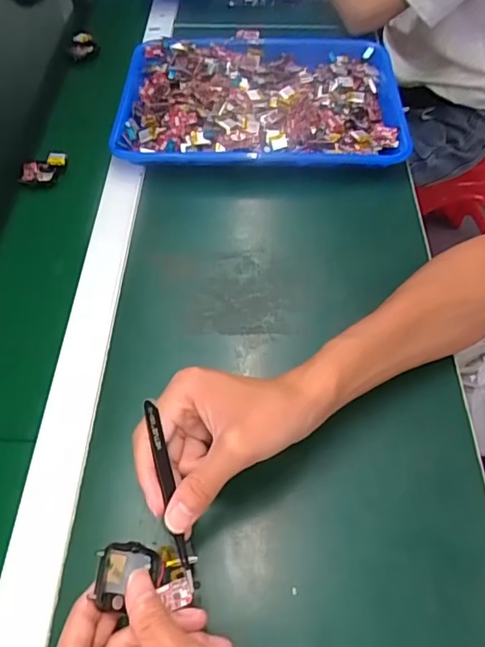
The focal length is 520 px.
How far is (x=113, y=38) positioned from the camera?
1.03 m

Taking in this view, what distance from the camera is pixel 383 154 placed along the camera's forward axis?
56.7 centimetres

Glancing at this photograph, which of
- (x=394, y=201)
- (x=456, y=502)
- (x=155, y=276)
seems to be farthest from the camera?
(x=394, y=201)

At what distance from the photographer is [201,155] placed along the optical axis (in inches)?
22.08

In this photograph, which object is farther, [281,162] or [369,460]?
[281,162]

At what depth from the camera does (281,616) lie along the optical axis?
1.113 feet

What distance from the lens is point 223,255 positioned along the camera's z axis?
515 millimetres

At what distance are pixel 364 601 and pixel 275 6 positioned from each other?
78.2cm

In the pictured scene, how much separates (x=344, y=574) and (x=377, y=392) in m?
0.13

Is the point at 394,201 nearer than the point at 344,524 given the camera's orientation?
No

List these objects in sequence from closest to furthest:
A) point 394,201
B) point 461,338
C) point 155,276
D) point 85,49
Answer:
1. point 461,338
2. point 155,276
3. point 394,201
4. point 85,49

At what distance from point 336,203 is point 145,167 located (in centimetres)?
21.6

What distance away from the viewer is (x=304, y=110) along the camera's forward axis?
1.922 feet

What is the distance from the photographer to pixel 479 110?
0.91 meters

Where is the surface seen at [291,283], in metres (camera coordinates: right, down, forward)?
(0.046, -0.038, 0.495)

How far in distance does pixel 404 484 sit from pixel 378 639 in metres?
0.10

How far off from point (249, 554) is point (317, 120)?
462 mm

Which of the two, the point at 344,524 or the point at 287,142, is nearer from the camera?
the point at 344,524

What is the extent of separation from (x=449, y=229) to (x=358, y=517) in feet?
4.15

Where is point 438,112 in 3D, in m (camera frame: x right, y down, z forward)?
(0.341, -0.368, 0.908)

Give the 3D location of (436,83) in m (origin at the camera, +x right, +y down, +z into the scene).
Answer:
(0.319, -0.395, 0.856)

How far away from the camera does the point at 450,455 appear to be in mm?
388

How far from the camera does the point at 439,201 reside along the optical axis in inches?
43.72
